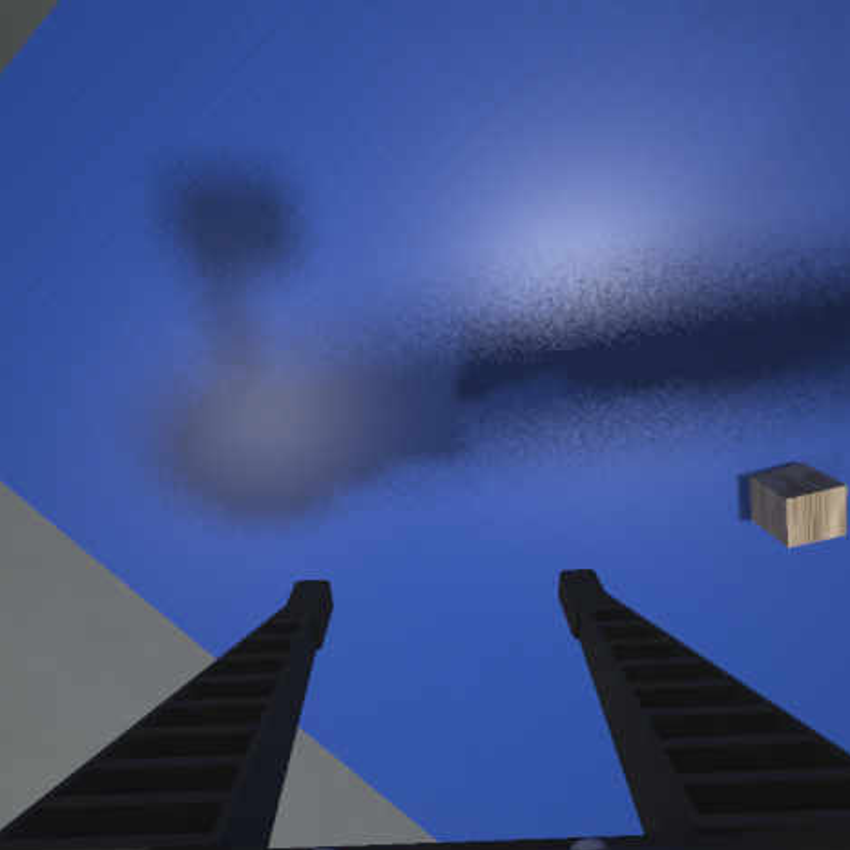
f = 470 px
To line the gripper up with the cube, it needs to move 0.166 meters right.
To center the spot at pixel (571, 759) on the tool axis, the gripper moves 0.088 meters right and 0.222 meters down.
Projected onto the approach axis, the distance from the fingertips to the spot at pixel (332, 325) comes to 0.112 meters.
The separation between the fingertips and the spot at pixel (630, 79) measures 0.205 meters.
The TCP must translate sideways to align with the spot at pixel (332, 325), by 0.049 meters left.
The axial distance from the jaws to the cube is 0.082 meters.
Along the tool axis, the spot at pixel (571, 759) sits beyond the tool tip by 0.103 meters.
